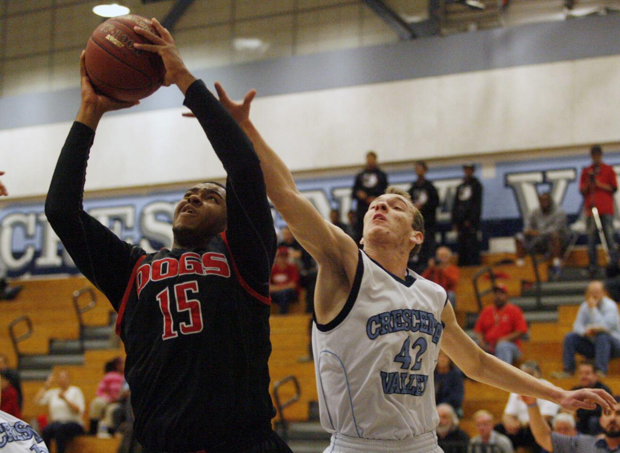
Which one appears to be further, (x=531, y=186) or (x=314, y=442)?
(x=531, y=186)

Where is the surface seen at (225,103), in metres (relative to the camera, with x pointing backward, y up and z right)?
(-3.34, 0.52, -0.36)

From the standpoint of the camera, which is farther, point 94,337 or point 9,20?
point 9,20

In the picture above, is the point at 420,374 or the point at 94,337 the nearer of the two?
the point at 420,374

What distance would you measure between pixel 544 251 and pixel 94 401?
304 inches

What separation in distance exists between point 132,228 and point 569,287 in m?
9.87

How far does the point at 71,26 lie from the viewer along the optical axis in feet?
62.0

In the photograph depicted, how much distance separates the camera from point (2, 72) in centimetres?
1967

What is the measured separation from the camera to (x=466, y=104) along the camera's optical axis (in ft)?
50.8

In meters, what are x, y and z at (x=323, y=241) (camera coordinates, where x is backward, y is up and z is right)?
(-3.74, -0.07, 0.06)

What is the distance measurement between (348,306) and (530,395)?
49.5 inches

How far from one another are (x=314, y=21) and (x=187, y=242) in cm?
1433

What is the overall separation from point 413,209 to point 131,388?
6.17 ft

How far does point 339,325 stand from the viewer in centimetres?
381

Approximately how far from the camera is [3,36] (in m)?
19.7

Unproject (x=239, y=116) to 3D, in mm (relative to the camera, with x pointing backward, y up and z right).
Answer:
(-3352, 465, -296)

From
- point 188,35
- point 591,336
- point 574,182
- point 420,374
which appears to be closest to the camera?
point 420,374

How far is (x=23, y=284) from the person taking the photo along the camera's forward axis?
18.0m

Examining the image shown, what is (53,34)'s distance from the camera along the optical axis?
19094 millimetres

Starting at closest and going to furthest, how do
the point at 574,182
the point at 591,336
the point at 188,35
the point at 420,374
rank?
the point at 420,374
the point at 591,336
the point at 574,182
the point at 188,35

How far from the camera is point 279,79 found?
56.2 feet

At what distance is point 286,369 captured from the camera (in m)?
12.2

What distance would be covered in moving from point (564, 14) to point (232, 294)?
45.7 ft
